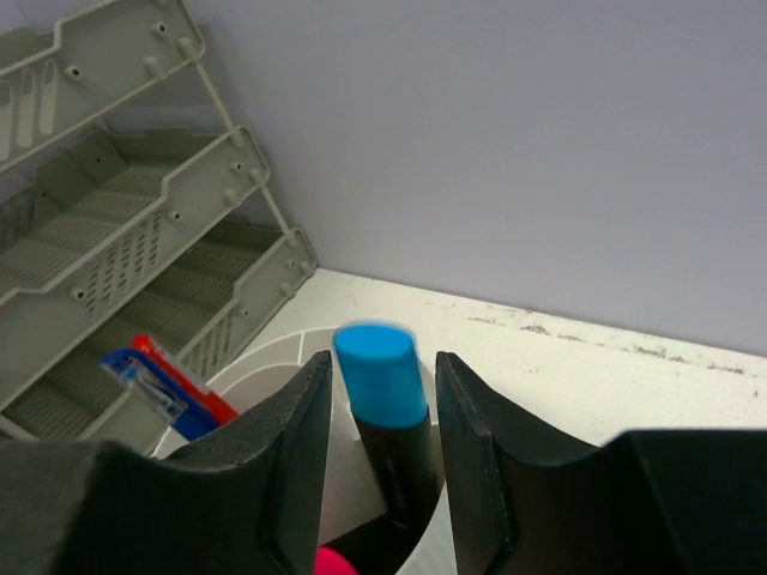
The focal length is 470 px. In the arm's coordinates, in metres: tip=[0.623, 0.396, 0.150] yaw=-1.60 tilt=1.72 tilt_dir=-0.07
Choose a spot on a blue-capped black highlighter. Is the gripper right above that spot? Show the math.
Blue-capped black highlighter: at (376, 352)
Where the gripper would land: (383, 364)
Offset right in the picture: about 0.001 m
Offset up in the picture: about -0.006 m (measured parallel to the ground, though from here the point appears above the landing spot)
Picture right, in the arm's axes = (cos(yaw), sin(yaw)) = (cos(-1.60), sin(-1.60)) = (-0.029, -1.000)
Picture up, in the arm's axes = (-sin(yaw), cos(yaw)) = (1.000, -0.029)
Move = offset right * picture right + offset up * picture up = 0.001 * (-0.029, -1.000) + (-0.006) * (1.000, -0.029) = (-0.006, -0.001) m
Goal = tip + move = (0.623, 0.396) + (-0.006, -0.001) = (0.617, 0.395) m
Length of the move = sqrt((-0.006)^2 + (-0.001)^2) = 0.006 m
Lined up (within 0.02 m)? 0.006 < 0.02, so yes
